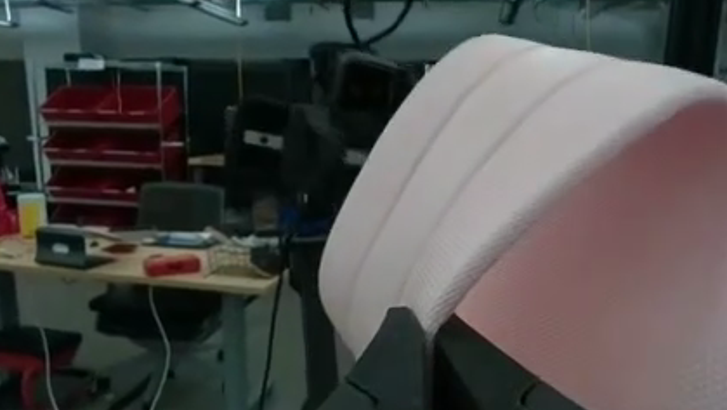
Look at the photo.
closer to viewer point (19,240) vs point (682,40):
point (682,40)
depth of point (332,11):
5.16 m
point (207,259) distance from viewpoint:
2.26 m
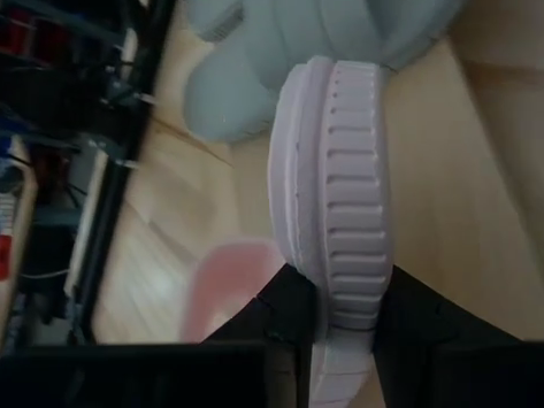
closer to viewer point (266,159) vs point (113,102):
point (266,159)
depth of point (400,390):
0.07 m
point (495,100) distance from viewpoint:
0.21 m
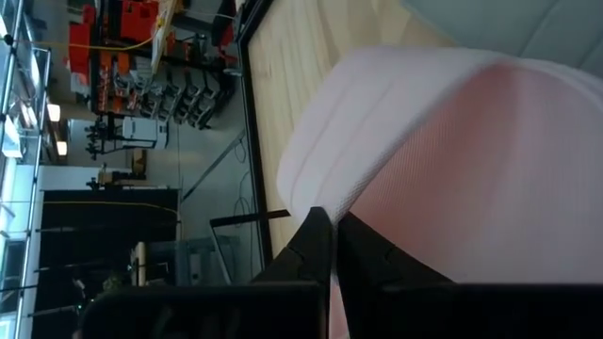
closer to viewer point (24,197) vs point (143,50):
point (143,50)
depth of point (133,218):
4.02 m
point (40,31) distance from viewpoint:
4.09 m
